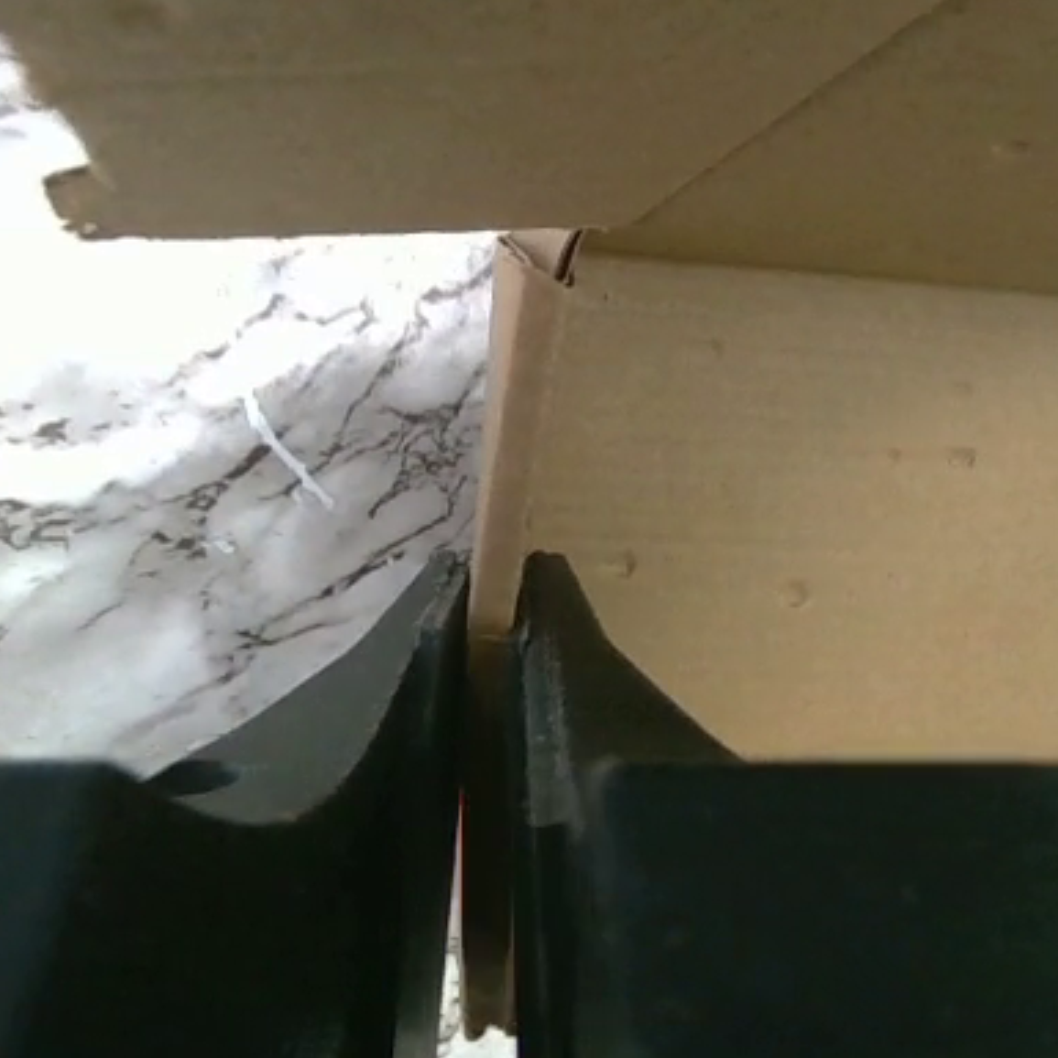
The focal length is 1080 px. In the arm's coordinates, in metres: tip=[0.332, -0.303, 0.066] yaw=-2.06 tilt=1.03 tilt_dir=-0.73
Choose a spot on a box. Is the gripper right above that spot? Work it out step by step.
Box: pixel (960, 402)
Spot straight below the gripper: (401, 577)
Error right in the image ~ 0.080 m
Error up in the image ~ 0.028 m
Image right, in the arm's axes = (cos(yaw), sin(yaw)) = (cos(-2.06), sin(-2.06)) = (-0.470, -0.883)
Image up, in the arm's axes = (-sin(yaw), cos(yaw)) = (0.883, -0.470)
Move = error right * image right + error up * image up = 0.080 * (-0.470, -0.883) + 0.028 * (0.883, -0.470) = (-0.013, -0.084) m
Goal = tip + move = (0.332, -0.303) + (-0.013, -0.084) = (0.319, -0.387) m
Distance to move = sqrt((-0.013)**2 + (-0.084)**2) = 0.085 m
Lined up (within 0.02 m)? 0.085 >= 0.02, so no
